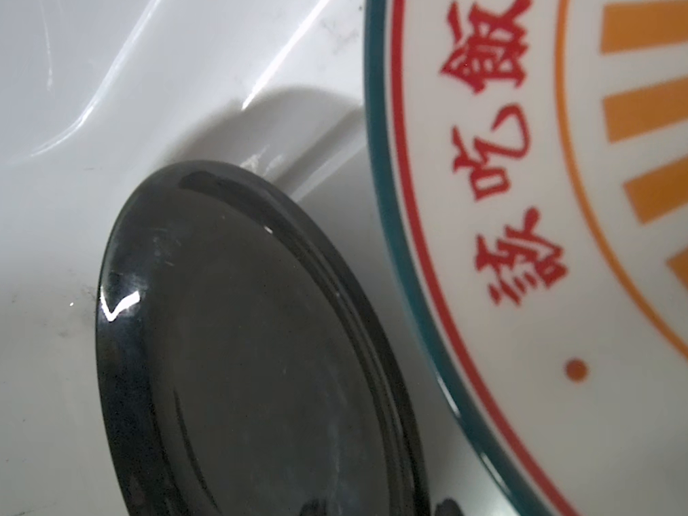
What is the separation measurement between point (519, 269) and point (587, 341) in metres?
0.015

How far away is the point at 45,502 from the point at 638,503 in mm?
218

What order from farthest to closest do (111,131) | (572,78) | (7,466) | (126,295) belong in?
(7,466) > (126,295) > (111,131) > (572,78)

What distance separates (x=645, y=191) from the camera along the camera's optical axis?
0.213 feet

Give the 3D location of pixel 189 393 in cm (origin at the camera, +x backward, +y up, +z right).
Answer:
(-15.9, -4.3, -5.1)

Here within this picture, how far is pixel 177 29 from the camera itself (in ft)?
0.397

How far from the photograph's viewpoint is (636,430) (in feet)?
0.219

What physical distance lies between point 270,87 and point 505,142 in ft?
0.268

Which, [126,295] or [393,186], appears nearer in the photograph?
[393,186]

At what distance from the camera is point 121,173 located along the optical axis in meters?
0.163

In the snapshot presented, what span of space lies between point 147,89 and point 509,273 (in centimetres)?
11.3

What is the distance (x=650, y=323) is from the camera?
0.215 feet

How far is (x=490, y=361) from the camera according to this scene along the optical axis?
0.075 m

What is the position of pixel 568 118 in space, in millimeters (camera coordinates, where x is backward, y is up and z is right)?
(-69, 20, 35)

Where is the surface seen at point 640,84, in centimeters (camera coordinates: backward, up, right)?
(-6.4, 2.4, 4.3)

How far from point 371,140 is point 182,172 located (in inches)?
3.15

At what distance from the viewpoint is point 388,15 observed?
7.6 centimetres

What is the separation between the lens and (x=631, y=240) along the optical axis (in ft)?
0.218

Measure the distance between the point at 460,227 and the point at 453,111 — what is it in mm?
18

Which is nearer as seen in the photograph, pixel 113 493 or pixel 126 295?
pixel 126 295

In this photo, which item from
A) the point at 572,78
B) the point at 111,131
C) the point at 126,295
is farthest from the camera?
the point at 126,295

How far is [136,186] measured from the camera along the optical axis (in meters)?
0.169
